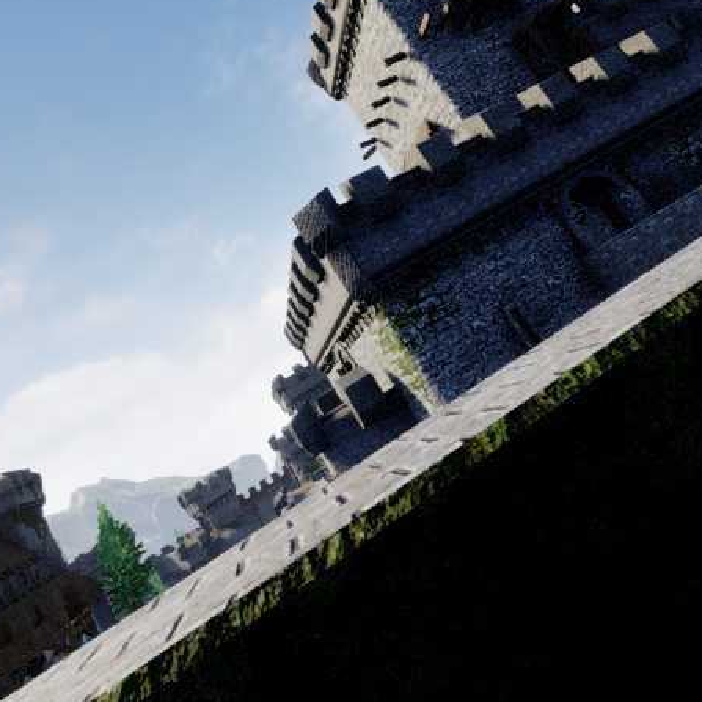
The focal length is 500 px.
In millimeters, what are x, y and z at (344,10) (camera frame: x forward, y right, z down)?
(27802, -329, -20135)

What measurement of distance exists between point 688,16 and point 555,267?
46.7ft

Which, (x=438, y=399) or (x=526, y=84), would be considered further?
(x=526, y=84)

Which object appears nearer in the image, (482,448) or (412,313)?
(482,448)

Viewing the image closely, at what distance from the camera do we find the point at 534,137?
19471 mm

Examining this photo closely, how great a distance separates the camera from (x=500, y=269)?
18.8 m

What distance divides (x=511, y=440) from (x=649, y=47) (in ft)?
87.1

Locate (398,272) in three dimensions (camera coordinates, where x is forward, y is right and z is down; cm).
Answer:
(1780, 169, -287)

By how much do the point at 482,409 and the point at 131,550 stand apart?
6549 cm

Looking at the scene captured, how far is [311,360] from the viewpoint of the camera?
121ft

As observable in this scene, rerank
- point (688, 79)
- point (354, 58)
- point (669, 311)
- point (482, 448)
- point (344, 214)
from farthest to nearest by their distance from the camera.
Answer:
point (354, 58) → point (688, 79) → point (344, 214) → point (669, 311) → point (482, 448)

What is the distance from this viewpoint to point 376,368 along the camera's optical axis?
22.8 meters

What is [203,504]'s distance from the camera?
240 ft

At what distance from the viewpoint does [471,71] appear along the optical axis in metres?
25.6

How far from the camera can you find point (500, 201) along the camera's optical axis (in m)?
18.7

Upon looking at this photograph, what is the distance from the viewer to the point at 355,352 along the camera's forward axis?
24683 millimetres

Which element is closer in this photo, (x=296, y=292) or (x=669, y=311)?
(x=669, y=311)

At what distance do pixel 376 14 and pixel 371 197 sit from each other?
52.5 ft

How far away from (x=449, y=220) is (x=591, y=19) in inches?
630

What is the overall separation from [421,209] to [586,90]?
9331 millimetres

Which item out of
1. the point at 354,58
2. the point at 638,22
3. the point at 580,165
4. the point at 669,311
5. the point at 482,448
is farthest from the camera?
the point at 354,58

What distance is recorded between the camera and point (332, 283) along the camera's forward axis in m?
20.2

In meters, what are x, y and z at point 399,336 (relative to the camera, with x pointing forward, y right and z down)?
(18.03, 1.75, -0.58)
